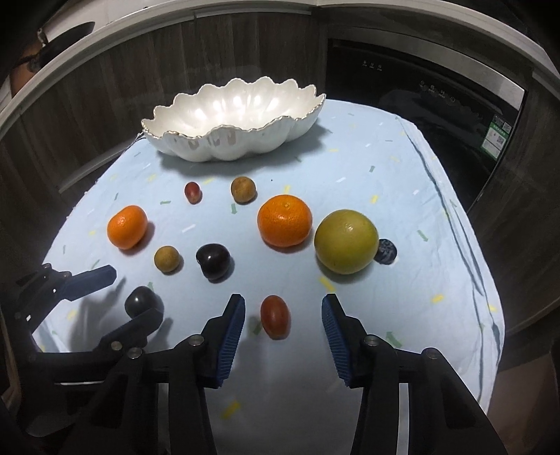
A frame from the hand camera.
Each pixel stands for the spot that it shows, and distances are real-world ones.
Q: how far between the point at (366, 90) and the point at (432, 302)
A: About 58.7 centimeters
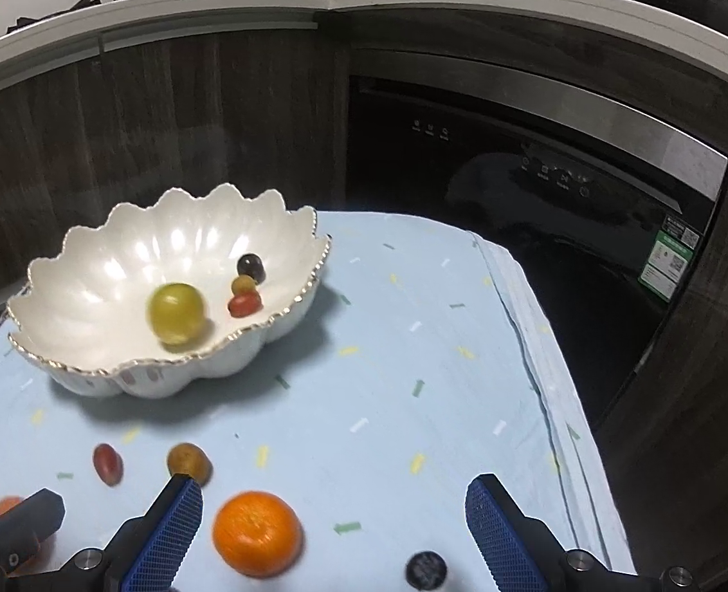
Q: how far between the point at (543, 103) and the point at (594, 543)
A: About 43.0 centimeters
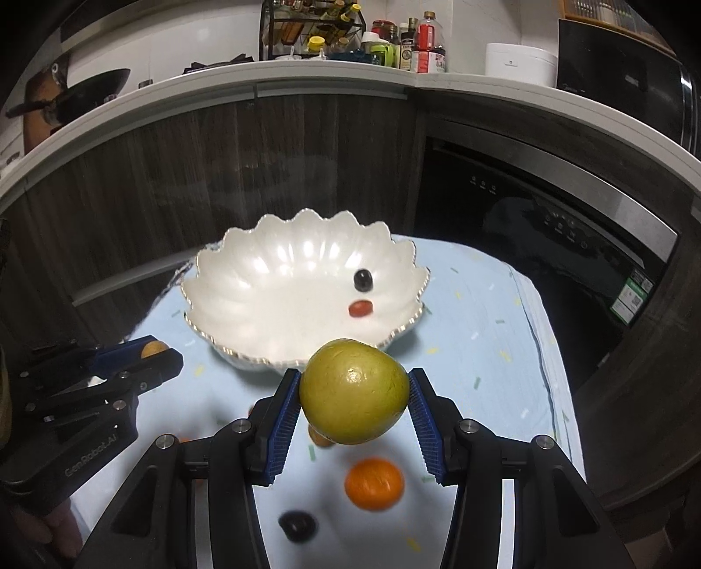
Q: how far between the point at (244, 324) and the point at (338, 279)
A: About 14.5 centimeters
